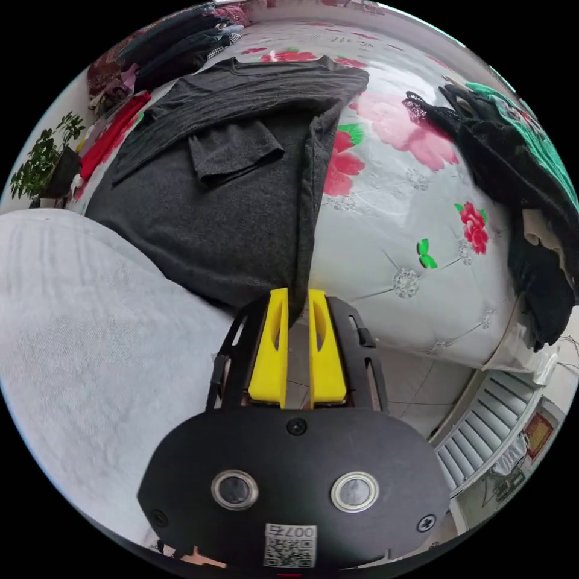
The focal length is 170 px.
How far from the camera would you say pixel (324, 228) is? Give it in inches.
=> That's 6.1 inches.
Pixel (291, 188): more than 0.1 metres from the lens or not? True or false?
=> true
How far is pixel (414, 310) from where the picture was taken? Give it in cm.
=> It's roughly 15.2 centimetres from the lens.
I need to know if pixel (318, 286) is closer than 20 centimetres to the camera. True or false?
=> true
